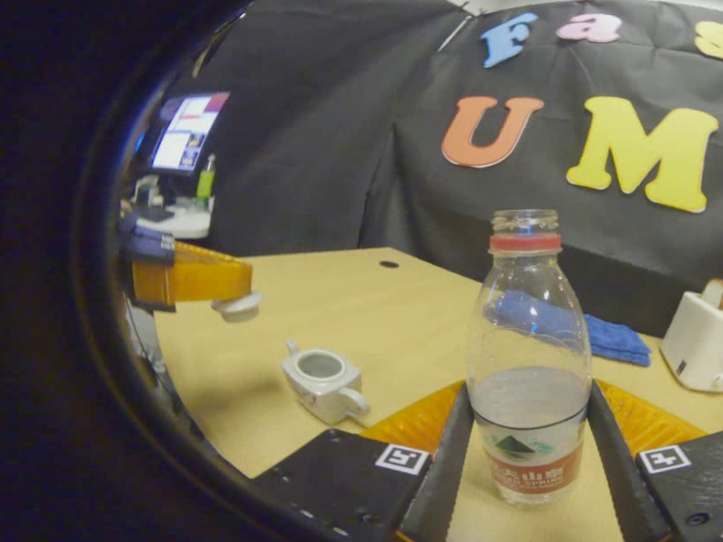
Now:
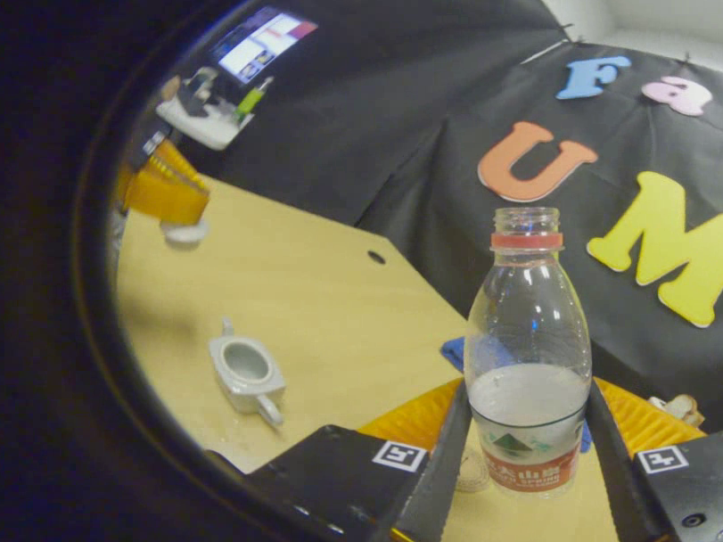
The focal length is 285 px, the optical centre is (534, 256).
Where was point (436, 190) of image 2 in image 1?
[412, 184]
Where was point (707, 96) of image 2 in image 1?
[617, 22]
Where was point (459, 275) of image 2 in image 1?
[470, 245]
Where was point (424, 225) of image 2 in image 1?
[418, 221]
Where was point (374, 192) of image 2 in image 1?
[360, 213]
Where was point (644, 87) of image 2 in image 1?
[559, 32]
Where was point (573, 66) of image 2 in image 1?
[487, 36]
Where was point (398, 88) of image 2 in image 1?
[335, 111]
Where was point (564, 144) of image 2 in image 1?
[510, 103]
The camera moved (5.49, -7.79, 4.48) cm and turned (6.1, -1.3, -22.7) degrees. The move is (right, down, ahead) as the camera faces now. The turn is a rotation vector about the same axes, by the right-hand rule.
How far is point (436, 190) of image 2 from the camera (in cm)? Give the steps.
Match in image 1: (412, 184)
Lens distortion: too large to triangulate
Estimated depth ≈ 94.8 cm
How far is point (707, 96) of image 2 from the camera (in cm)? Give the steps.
Match in image 1: (617, 22)
Lens distortion: too large to triangulate
Estimated depth ≈ 76.7 cm
